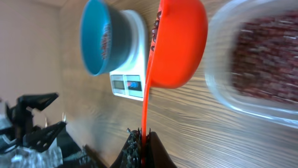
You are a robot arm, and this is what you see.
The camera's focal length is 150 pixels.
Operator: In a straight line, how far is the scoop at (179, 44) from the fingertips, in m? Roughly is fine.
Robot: About 0.06 meters.
